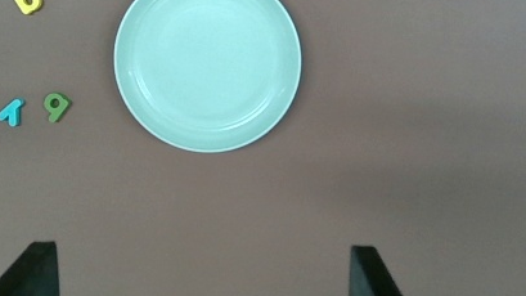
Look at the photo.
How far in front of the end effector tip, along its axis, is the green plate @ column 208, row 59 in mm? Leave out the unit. 392
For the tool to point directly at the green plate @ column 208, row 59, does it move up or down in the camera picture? up
